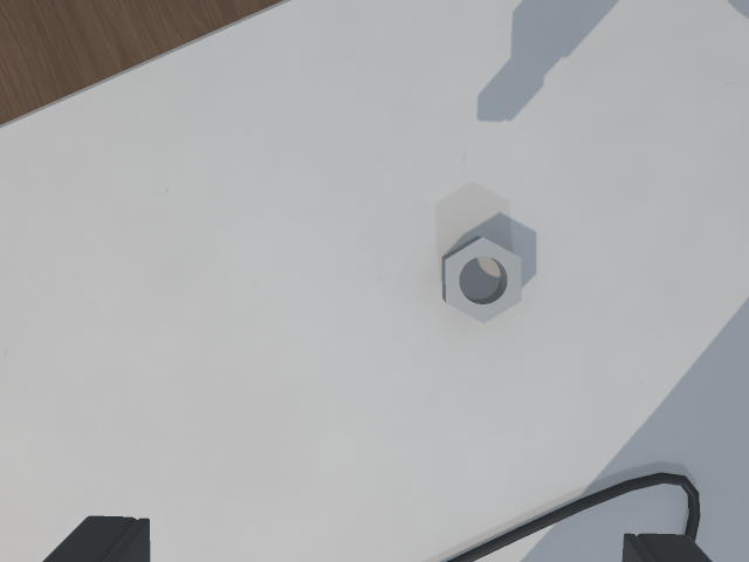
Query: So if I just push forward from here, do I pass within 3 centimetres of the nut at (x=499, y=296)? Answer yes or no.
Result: No.
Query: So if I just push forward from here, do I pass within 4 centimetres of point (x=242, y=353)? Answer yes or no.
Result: No.
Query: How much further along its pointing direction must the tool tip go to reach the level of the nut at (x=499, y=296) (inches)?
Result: 6.3 inches.
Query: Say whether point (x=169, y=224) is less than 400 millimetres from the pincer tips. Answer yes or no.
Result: Yes.
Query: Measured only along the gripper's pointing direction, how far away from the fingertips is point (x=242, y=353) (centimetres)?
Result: 17.2 centimetres.
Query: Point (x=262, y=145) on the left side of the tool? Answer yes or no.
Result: Yes.
